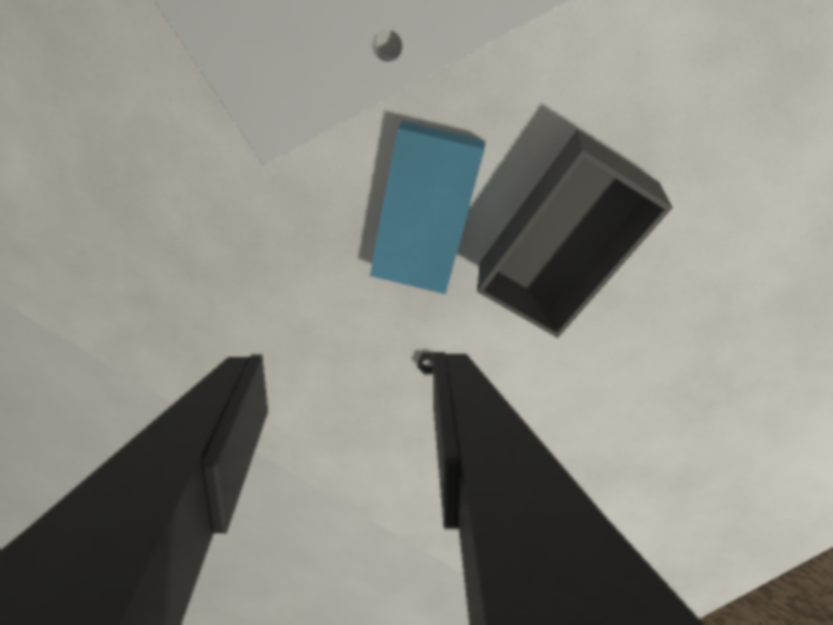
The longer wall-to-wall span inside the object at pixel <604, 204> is 6.4 cm.
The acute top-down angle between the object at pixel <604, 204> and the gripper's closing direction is 60 degrees.
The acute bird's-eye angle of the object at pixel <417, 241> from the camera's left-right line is 78 degrees.
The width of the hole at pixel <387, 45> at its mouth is 1.1 cm.
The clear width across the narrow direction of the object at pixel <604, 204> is 3.5 cm.
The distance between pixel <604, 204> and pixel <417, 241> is 7.6 cm.
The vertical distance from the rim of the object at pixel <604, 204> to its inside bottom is 2.3 cm.
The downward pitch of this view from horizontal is 57 degrees.
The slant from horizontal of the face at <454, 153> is 0 degrees.
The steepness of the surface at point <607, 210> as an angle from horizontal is 0 degrees.
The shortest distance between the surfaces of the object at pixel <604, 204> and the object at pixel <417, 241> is 1.1 cm.
